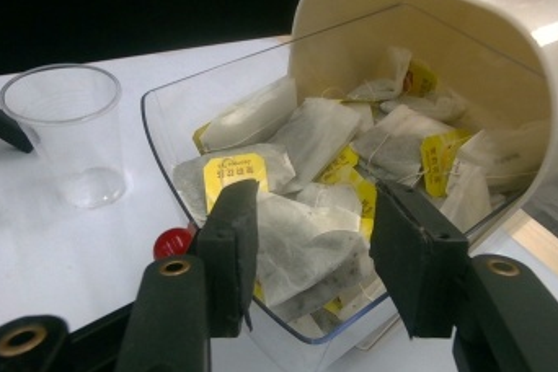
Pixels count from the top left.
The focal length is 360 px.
**If you read the photo like a line of Hebrew text, does the cup come before or after the middle? Answer in JSON.**
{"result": "after"}

**Does moving the white tea bag @ (188, 178) to the image centre require increasing its x-coordinate? Answer in JSON.**
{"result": "yes"}

